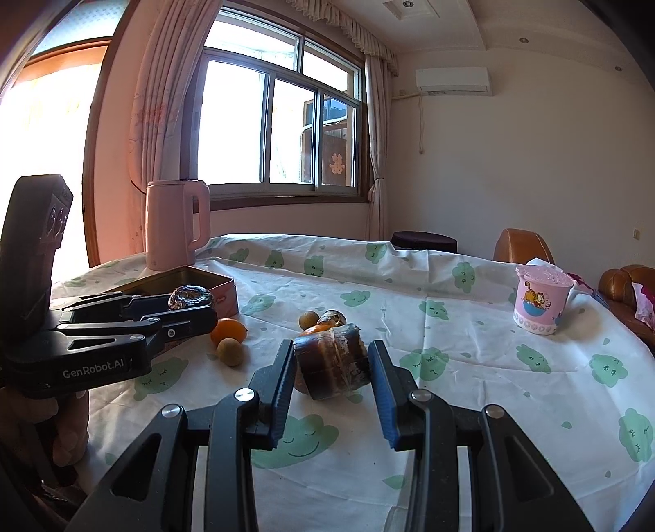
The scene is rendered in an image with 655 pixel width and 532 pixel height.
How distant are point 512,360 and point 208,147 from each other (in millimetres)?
1624

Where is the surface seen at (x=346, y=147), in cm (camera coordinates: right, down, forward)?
(15.9, -133.6, 223.1)

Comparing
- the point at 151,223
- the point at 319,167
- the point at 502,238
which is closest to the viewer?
the point at 151,223

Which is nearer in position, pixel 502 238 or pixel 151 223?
pixel 151 223

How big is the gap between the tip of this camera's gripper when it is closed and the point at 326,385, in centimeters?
2.6

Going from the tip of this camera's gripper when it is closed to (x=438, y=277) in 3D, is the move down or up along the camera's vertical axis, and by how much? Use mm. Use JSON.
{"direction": "up", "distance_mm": 44}

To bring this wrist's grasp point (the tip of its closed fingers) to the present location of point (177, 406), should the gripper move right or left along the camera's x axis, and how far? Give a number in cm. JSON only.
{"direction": "left", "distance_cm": 5.3}

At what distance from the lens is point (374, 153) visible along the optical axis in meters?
2.19

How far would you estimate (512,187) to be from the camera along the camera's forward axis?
176.7 centimetres

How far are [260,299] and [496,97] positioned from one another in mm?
2774

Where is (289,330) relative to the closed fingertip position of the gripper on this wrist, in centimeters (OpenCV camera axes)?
(-5.0, 2.3, 16.9)

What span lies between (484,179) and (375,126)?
3.836 ft

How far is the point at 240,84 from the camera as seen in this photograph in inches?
47.41

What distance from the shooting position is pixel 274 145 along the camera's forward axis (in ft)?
5.22

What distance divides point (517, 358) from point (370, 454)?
217 millimetres

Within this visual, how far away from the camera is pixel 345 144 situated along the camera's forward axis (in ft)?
7.28

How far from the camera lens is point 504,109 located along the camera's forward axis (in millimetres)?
1537

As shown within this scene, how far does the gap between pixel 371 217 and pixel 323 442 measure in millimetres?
2465

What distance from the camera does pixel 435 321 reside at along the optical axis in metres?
0.32

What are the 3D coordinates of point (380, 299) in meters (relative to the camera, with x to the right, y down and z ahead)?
(0.080, 0.028, 0.396)

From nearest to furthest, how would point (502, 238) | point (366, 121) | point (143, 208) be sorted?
point (143, 208) < point (502, 238) < point (366, 121)

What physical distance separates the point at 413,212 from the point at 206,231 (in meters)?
2.35

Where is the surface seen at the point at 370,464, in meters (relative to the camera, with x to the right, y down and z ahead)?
(0.026, 0.120, 0.132)

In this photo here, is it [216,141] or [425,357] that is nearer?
[425,357]

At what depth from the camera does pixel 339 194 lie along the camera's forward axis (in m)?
2.18

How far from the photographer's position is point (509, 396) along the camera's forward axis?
0.17 meters

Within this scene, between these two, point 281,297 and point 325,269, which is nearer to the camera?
point 281,297
